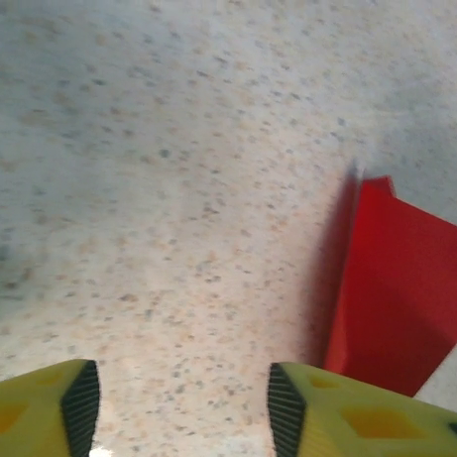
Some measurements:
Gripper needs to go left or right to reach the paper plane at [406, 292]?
right
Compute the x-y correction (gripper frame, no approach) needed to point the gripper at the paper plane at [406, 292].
right: 107 mm, down: 35 mm
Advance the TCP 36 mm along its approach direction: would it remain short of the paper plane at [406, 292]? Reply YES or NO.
YES
